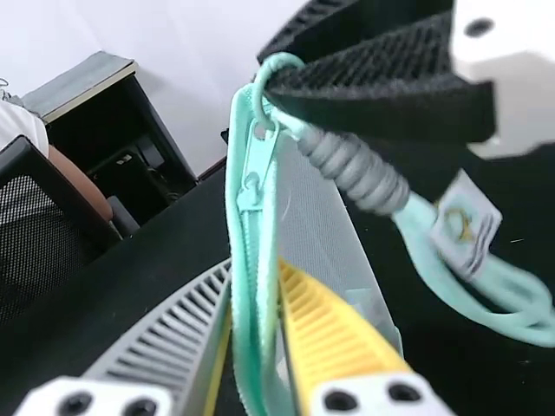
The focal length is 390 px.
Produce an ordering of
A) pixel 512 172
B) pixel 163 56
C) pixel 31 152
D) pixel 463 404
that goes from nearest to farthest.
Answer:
pixel 463 404, pixel 512 172, pixel 31 152, pixel 163 56

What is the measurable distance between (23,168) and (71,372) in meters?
0.37

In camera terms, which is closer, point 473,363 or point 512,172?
point 473,363

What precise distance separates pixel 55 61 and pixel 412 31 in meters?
1.83

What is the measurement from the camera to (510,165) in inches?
14.52

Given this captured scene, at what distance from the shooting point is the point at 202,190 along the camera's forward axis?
1.746 feet

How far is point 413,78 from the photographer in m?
0.09

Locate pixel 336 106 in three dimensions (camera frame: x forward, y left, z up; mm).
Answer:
(108, -19, 27)

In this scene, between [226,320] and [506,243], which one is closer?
[226,320]

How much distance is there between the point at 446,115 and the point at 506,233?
0.917 feet

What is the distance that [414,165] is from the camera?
0.42 m

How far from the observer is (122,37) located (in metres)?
1.66

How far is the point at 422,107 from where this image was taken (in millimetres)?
91

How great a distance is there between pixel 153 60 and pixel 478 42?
1.86m

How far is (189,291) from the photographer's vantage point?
0.11 meters

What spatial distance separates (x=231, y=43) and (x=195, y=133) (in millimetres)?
521

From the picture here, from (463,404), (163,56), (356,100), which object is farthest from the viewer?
(163,56)

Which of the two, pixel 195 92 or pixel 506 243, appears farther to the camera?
pixel 195 92

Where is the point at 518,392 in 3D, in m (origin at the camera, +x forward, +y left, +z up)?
(0.237, -0.151, -0.114)

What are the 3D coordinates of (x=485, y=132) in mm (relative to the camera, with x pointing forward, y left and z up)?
(87, -48, 16)

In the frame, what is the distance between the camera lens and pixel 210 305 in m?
0.11

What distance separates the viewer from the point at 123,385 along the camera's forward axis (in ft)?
0.25

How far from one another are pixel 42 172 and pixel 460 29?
0.69 meters
